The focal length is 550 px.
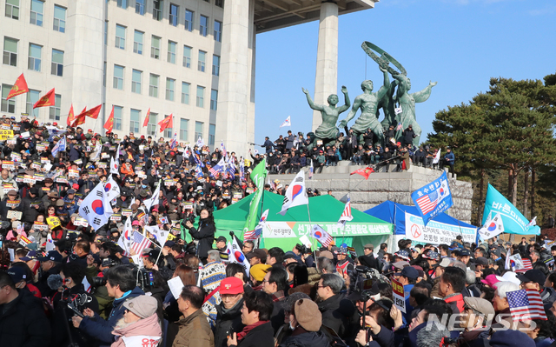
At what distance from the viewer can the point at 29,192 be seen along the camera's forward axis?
45.3 feet

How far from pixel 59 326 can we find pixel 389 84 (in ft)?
85.3

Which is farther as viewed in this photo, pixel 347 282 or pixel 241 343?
pixel 347 282

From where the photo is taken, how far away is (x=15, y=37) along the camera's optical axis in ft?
108

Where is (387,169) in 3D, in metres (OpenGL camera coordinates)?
(4.94, 0.20, -24.86)

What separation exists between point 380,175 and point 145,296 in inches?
836

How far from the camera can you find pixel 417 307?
493 cm

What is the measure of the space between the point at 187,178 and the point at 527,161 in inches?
1108

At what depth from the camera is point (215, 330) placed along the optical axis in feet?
15.3

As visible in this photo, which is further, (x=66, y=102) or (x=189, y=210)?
(x=66, y=102)

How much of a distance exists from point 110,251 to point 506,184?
2364 inches

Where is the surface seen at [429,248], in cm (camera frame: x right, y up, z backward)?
(290, -143, -1050)

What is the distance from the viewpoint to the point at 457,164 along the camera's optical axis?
42.2 m

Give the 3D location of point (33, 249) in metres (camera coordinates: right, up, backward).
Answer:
(-3.58, -1.11, -8.03)

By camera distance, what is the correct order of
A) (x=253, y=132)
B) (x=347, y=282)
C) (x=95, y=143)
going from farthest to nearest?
(x=253, y=132) → (x=95, y=143) → (x=347, y=282)

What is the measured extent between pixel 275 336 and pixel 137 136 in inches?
1454

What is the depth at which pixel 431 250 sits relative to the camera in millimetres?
9219

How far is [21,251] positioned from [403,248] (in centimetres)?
737

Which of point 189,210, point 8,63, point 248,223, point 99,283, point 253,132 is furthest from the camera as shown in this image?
point 253,132

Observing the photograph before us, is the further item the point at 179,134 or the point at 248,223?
the point at 179,134

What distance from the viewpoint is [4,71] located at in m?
32.3

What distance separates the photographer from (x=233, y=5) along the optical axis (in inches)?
1526

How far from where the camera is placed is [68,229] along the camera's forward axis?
12344mm
